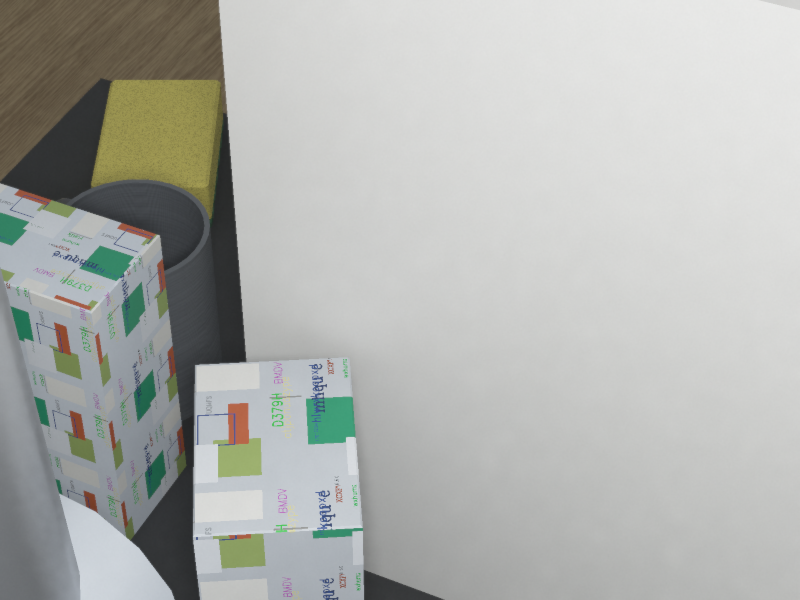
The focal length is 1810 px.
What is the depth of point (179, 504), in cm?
96.7
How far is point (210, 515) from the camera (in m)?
0.76
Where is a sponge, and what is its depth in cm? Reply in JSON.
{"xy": [163, 135], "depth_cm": 114.4}
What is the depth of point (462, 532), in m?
0.88
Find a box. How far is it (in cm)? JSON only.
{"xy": [277, 482], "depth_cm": 77.1}
